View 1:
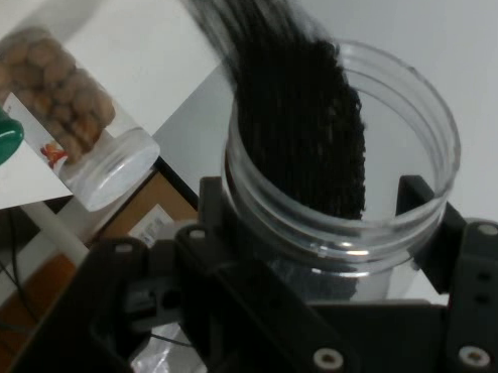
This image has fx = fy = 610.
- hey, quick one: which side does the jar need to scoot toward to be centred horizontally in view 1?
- Right.
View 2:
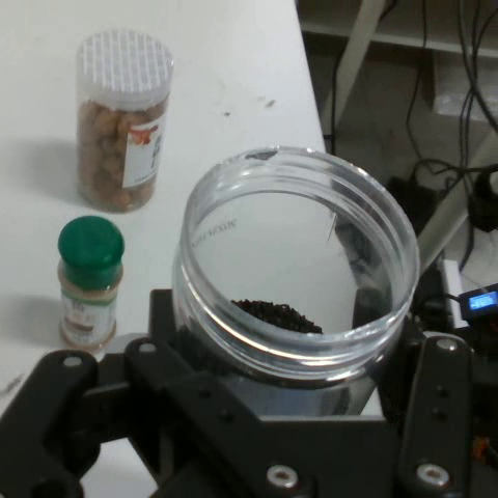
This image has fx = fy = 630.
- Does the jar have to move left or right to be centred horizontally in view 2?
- Right.
